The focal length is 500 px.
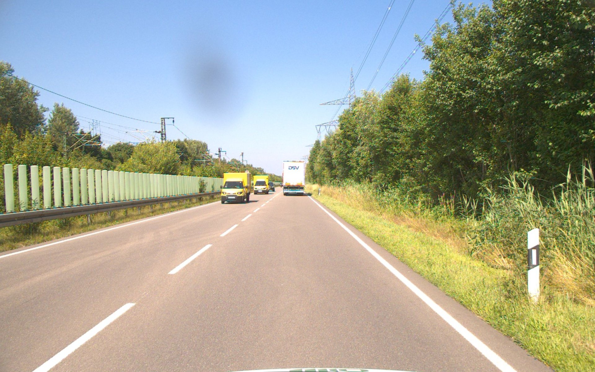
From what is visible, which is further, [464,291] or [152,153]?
[152,153]

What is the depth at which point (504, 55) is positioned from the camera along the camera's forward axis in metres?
13.8

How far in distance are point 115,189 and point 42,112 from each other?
63.8 meters

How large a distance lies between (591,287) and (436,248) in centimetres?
508

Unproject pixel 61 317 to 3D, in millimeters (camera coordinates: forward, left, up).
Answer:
(5774, 2781, -1475)

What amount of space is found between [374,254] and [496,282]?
3.83 meters

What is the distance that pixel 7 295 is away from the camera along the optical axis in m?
6.89

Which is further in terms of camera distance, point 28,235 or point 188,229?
point 188,229

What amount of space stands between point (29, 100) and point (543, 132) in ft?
257

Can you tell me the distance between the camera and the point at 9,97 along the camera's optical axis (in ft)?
229

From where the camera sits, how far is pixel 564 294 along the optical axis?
680cm

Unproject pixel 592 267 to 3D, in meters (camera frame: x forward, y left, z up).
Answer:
(7.65, -4.44, -1.23)

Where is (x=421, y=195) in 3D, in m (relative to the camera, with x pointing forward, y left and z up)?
(24.72, -5.87, -0.57)

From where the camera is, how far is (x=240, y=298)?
668 cm

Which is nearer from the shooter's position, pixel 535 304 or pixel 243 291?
pixel 535 304

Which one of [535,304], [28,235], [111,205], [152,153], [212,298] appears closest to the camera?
[535,304]

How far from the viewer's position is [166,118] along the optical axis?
214ft

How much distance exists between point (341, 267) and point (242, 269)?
5.94ft

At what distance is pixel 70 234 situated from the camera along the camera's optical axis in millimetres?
14979

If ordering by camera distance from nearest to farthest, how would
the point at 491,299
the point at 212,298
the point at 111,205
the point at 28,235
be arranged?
the point at 491,299
the point at 212,298
the point at 28,235
the point at 111,205

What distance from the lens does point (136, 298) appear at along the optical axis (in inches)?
261

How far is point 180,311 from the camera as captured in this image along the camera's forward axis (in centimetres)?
613

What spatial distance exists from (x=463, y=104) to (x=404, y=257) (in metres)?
8.78
